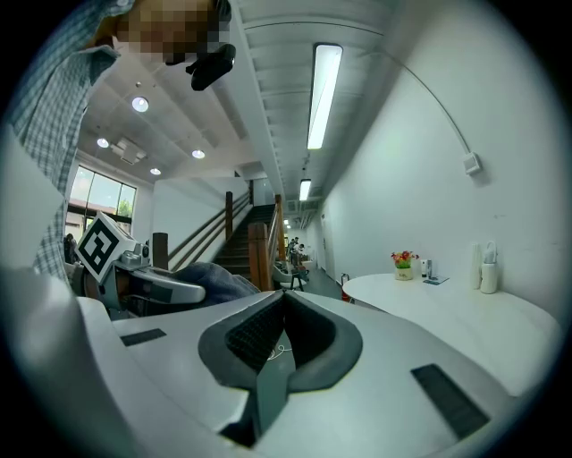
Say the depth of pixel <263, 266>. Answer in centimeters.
118.9 cm
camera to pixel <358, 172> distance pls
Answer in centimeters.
157.7 cm
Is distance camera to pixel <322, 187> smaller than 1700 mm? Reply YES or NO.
NO
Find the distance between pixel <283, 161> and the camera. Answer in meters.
2.330 m
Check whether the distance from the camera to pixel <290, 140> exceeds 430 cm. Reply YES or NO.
NO
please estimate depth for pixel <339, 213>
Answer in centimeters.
257.1 cm
